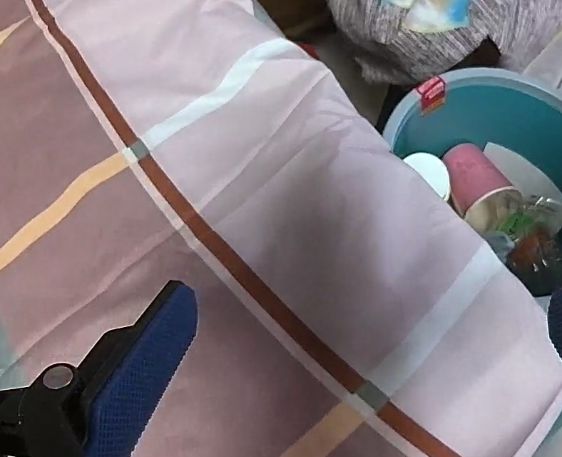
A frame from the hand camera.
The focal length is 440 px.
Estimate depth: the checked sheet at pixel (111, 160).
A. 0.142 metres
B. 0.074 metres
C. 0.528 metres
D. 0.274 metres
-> D. 0.274 metres
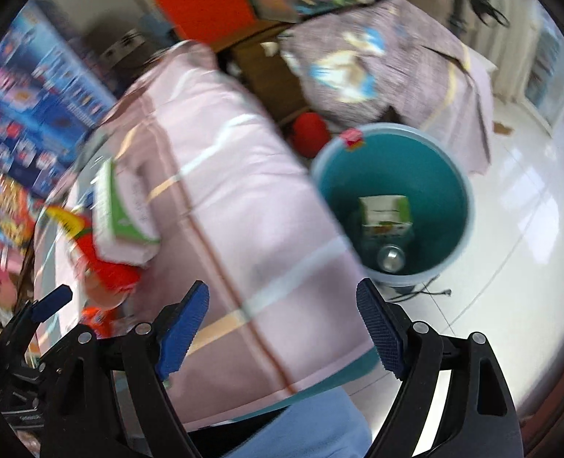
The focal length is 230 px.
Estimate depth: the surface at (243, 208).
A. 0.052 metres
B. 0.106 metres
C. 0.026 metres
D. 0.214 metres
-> D. 0.214 metres
